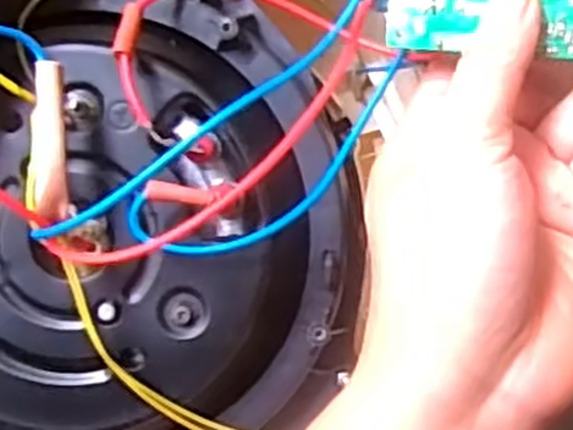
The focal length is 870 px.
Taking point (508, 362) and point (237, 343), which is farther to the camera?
point (237, 343)

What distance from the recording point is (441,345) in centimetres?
24.1

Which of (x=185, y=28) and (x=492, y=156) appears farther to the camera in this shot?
(x=185, y=28)

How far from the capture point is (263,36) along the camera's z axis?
0.338 m

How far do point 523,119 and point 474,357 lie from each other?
0.097 m

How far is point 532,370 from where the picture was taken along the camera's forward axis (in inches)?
9.73

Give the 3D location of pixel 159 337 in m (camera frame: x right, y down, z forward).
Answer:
(-0.044, 0.043, 0.311)

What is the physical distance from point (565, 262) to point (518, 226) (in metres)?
0.039

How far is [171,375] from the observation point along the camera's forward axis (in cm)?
31.0

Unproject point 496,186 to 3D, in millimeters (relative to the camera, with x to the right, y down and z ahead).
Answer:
(59, -8, 241)

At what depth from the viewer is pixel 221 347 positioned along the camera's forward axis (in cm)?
31.4

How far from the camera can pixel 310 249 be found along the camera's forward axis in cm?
32.7

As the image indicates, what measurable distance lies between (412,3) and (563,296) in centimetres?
11.4

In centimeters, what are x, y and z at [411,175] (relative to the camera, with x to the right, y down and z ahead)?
(3.8, -1.2, 26.0)

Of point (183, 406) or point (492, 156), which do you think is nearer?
point (492, 156)

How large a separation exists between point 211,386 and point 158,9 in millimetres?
139

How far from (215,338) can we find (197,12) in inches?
4.71

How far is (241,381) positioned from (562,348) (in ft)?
0.407

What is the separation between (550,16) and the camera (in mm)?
277

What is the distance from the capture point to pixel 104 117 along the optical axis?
1.021 feet

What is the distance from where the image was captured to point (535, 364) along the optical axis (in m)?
0.248
